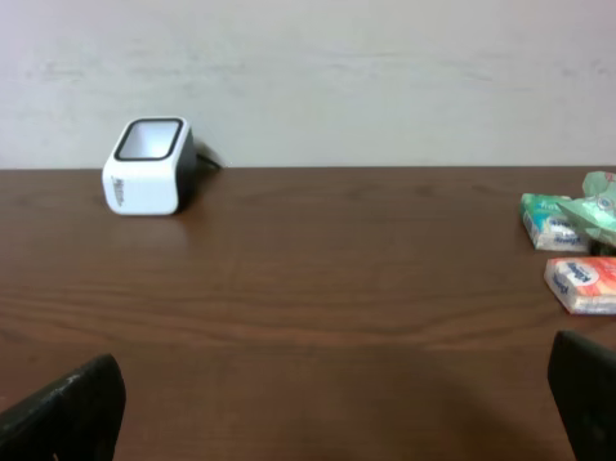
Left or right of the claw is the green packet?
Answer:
right
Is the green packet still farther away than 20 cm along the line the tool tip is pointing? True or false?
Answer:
true
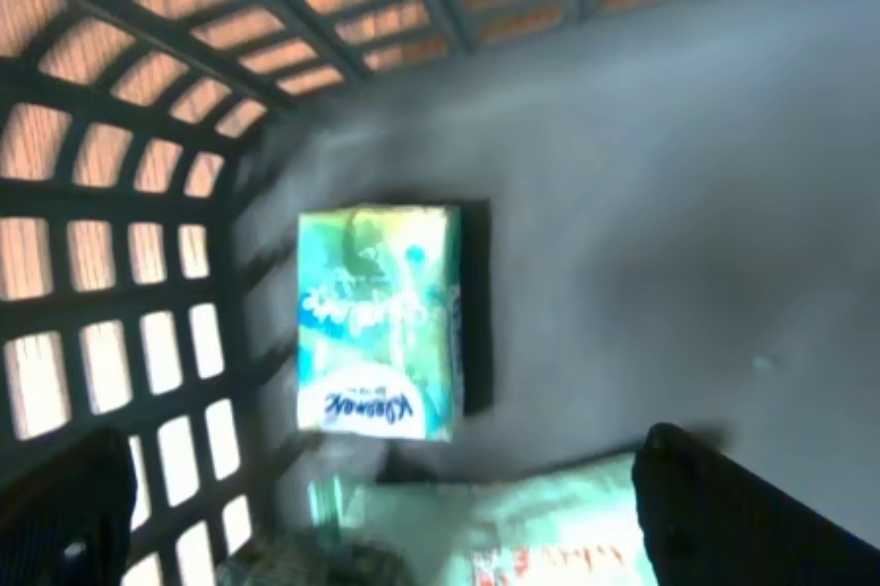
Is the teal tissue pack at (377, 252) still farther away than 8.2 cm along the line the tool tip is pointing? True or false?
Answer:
true
